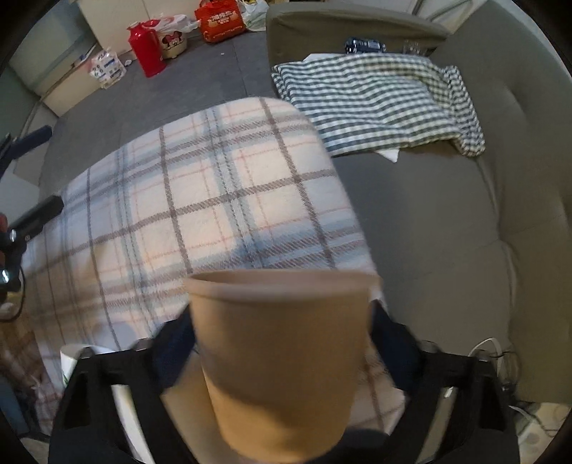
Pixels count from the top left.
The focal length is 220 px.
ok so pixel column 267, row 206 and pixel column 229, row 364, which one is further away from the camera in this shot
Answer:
Pixel column 267, row 206.
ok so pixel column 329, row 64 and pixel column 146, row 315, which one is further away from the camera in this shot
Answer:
Pixel column 329, row 64.
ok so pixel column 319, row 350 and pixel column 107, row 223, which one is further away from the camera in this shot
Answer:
Pixel column 107, row 223.
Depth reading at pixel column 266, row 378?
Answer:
Approx. 7.1 centimeters.
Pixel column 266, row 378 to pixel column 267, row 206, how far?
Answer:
Approx. 10.1 centimeters.
